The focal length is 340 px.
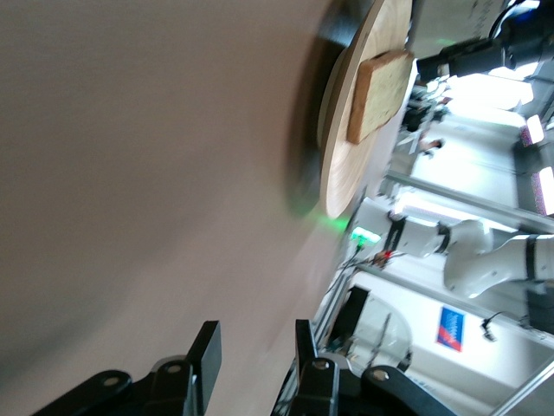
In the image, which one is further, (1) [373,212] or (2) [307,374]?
(1) [373,212]

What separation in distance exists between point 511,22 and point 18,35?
542 millimetres

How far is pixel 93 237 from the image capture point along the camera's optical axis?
0.148 meters

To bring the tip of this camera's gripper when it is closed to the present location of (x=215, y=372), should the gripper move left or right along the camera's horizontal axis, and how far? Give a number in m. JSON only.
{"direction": "left", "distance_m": 0.019}

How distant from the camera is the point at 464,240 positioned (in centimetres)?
90.7

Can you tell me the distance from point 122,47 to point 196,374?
5.08 inches

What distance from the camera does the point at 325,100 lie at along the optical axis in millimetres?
343

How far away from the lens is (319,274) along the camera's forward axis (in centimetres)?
79.4

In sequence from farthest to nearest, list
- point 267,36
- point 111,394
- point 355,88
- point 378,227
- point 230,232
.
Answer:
point 378,227 → point 355,88 → point 230,232 → point 267,36 → point 111,394

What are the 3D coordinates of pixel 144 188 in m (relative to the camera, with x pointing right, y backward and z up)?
(-0.068, -0.167, 0.012)

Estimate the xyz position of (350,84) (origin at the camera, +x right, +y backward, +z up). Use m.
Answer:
(0.063, -0.297, 0.113)

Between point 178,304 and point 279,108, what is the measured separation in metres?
0.176

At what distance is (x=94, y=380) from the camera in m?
0.108

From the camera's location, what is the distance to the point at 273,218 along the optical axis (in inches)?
14.38

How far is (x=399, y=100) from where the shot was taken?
44.1cm

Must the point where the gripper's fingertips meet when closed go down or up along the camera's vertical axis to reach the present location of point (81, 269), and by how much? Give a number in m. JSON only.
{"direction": "up", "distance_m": 0.036}

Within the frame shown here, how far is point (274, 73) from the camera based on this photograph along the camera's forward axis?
0.848 feet

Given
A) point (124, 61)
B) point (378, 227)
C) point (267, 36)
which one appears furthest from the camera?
point (378, 227)

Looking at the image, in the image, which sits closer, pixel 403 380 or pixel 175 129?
pixel 403 380

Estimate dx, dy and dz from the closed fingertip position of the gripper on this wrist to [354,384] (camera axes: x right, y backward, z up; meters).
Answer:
(0.036, 0.052, 0.004)

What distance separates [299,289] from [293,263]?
133 millimetres

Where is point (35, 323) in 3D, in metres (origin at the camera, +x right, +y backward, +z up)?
(-0.099, -0.135, -0.046)

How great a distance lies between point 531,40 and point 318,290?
0.656 m

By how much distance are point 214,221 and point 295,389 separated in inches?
35.99

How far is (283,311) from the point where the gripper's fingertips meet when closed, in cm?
40.9

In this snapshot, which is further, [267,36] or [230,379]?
[230,379]

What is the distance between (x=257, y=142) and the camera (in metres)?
0.270
